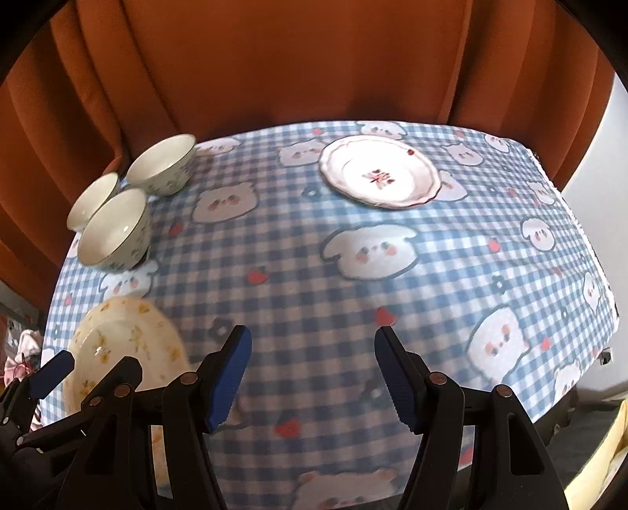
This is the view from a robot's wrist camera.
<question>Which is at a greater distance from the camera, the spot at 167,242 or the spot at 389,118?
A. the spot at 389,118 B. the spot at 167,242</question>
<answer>A</answer>
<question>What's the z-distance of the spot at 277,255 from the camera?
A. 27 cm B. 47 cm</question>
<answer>A</answer>
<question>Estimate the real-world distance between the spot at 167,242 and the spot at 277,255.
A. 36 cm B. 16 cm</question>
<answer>B</answer>
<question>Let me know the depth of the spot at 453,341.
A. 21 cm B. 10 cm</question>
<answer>A</answer>
